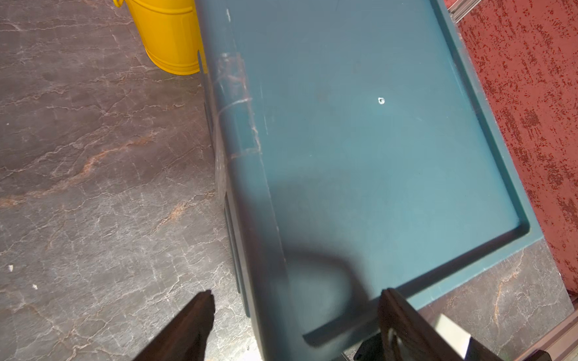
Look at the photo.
Pick the farther one: point (92,328) or point (453,135).
point (92,328)
From the camera's point of view, how much farther is point (526,10) than point (153,315)?
~22.9cm
What margin of depth does point (149,7) have over point (425,293)?
~12.7cm
What's the depth of point (98,243) in this frame?
~26.1cm
